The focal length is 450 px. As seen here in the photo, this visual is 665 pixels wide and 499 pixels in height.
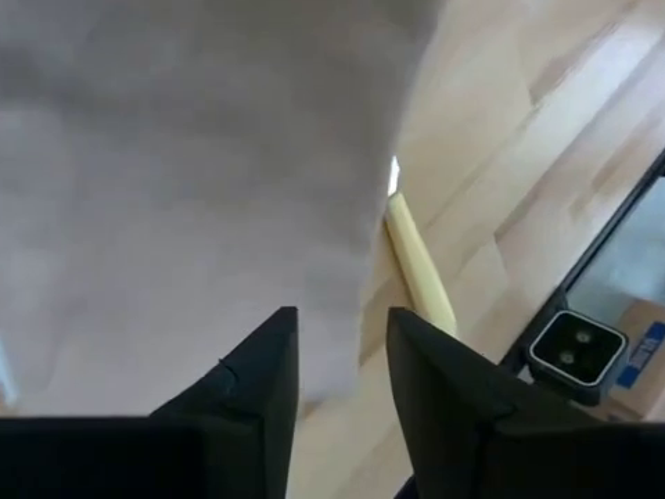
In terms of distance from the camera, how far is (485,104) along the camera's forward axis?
0.741ft

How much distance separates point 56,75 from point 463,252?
202 millimetres

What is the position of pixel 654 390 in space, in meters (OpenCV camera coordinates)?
(1.354, 0.593, 1.943)

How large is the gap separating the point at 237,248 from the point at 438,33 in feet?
0.413

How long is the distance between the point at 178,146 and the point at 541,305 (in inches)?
10.74

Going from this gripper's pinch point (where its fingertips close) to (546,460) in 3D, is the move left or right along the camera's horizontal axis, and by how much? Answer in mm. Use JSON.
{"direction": "right", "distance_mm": 19}

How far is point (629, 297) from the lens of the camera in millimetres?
2395

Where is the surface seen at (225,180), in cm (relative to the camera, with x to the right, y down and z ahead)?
(-3.8, -2.4, 15.5)

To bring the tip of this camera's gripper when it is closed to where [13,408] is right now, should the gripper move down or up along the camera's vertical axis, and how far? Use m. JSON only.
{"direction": "down", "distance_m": 0.029}

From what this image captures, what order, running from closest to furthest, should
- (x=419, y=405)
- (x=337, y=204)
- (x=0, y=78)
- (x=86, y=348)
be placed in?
(x=419, y=405) < (x=0, y=78) < (x=86, y=348) < (x=337, y=204)

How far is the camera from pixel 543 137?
26.5cm

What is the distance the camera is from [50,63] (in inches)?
4.56

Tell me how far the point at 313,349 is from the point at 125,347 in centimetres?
8.3

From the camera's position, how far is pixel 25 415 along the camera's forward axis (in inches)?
5.34

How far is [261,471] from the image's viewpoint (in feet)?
0.198

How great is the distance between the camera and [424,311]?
0.761 feet

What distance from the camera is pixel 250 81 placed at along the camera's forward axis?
15.1cm

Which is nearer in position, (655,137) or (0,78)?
(0,78)

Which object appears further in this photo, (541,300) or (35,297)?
(541,300)

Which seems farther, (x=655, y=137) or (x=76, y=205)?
(x=655, y=137)

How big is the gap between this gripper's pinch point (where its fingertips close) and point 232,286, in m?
0.072

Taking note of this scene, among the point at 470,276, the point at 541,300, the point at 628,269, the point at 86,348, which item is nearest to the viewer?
the point at 86,348

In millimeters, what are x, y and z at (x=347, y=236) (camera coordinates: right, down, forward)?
(6, -6, 195)

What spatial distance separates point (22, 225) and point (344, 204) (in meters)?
0.115

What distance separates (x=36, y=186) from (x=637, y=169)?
393 millimetres

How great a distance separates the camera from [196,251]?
0.155 m

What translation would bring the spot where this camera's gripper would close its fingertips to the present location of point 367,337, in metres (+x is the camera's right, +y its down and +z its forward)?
(0.013, 0.023, 0.112)
